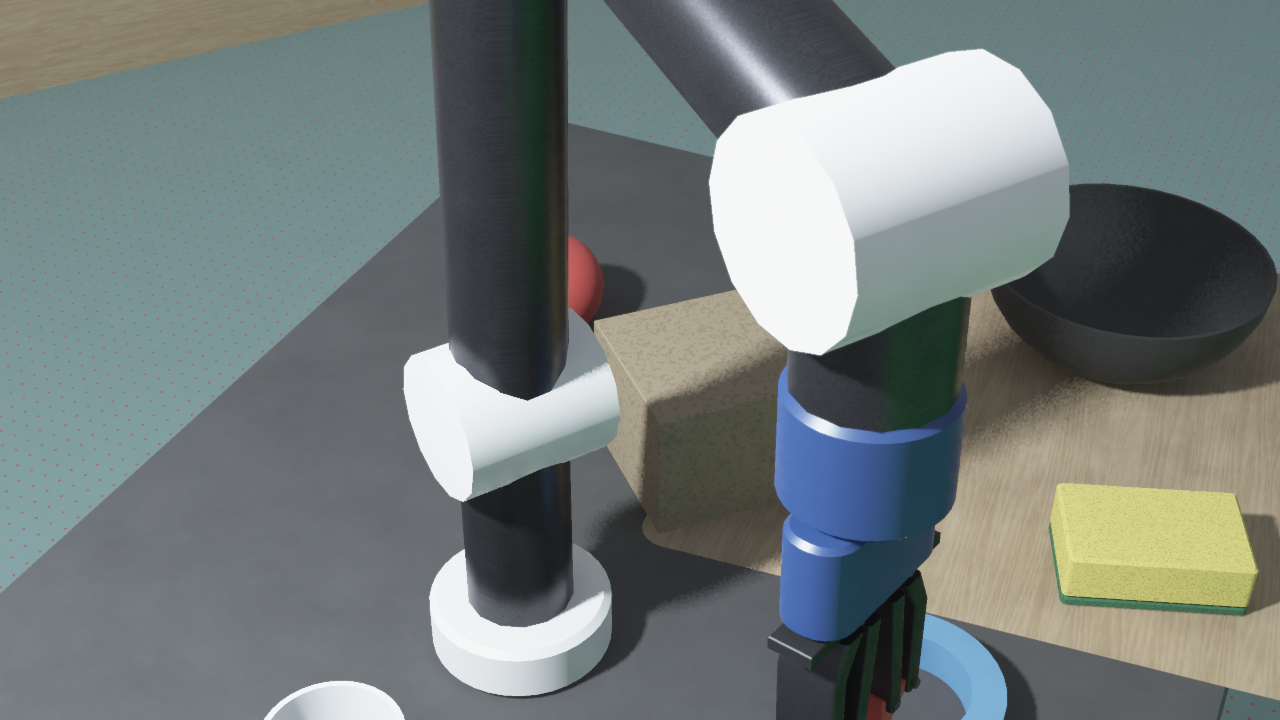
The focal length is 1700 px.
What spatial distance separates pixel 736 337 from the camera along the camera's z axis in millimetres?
1057

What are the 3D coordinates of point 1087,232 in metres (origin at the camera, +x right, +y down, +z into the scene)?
(0.327, -0.093, 1.245)

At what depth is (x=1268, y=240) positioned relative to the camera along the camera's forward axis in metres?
2.908

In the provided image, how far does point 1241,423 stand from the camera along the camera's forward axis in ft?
3.705

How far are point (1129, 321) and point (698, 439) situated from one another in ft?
1.264

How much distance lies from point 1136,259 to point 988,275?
0.754 metres

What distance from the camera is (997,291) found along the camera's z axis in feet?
3.748

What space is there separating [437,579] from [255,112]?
2.455 m

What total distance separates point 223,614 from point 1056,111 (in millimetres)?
2594

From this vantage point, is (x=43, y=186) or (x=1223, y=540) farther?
(x=43, y=186)

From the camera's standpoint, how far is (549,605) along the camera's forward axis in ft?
3.036

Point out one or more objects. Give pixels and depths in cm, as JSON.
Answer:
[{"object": "bowl", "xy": [1141, 287], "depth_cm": 123.5}]

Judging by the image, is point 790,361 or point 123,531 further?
point 123,531

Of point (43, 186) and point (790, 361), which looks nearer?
point (790, 361)

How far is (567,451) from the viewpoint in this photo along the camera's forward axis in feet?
2.824

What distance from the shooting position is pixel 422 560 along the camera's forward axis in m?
1.020

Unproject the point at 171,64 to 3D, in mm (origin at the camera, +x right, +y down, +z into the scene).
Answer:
(-939, -592, 3418)

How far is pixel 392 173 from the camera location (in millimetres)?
3076
